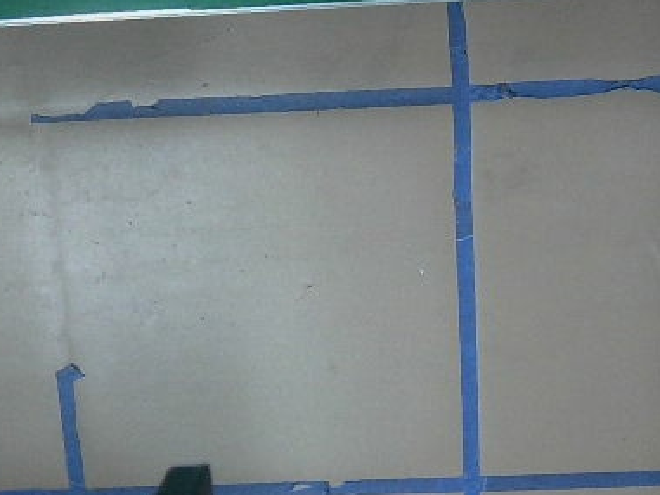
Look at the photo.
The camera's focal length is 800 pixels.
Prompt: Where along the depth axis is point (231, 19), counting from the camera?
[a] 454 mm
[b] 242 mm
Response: [a]

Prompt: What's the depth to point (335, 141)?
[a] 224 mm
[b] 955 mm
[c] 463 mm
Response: [c]

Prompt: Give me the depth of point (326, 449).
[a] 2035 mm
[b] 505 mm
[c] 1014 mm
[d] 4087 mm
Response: [b]

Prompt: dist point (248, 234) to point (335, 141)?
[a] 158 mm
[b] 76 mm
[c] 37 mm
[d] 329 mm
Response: [b]

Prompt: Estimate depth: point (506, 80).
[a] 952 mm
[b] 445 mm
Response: [b]

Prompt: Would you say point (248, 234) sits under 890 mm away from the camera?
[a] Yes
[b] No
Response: [a]

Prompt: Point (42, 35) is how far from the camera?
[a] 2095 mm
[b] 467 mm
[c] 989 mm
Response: [b]

